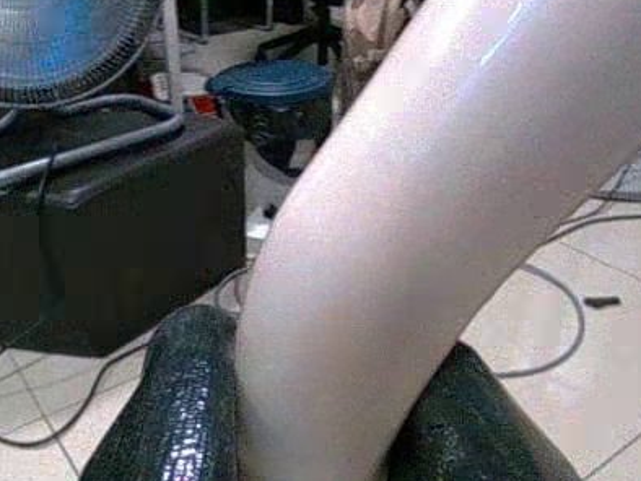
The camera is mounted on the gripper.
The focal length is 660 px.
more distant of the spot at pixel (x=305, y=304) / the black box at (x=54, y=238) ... the black box at (x=54, y=238)
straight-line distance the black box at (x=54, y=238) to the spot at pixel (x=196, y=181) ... 24.6 cm
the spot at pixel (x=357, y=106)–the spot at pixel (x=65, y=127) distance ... 103.0 cm
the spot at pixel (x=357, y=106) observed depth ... 6.6 cm
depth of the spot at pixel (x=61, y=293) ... 91.5 cm
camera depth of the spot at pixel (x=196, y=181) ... 102.6 cm
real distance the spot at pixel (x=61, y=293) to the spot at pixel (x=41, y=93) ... 27.9 cm
